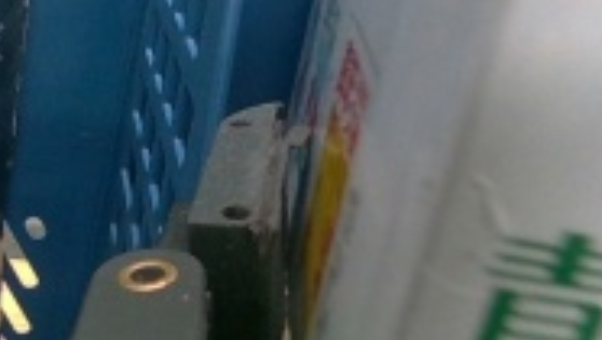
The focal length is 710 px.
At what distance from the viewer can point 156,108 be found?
0.161 meters

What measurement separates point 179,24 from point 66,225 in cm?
10.1

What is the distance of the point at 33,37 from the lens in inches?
7.55

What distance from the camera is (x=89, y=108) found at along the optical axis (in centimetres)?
20.6

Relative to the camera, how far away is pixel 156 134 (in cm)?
15.8

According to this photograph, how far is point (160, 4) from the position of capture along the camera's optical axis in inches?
6.83

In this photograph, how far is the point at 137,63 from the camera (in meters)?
0.195

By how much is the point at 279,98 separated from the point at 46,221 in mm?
83

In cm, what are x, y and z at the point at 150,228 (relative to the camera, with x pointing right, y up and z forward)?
(-3.2, -1.2, 15.1)

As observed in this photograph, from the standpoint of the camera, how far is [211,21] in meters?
0.122

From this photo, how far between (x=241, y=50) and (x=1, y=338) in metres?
0.127

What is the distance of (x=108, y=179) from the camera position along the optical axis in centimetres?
21.8

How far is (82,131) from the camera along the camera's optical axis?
209 mm

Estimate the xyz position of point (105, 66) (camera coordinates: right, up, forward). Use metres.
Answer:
(-0.056, 0.030, 0.202)

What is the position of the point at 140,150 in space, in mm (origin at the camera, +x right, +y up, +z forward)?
(-40, 5, 177)
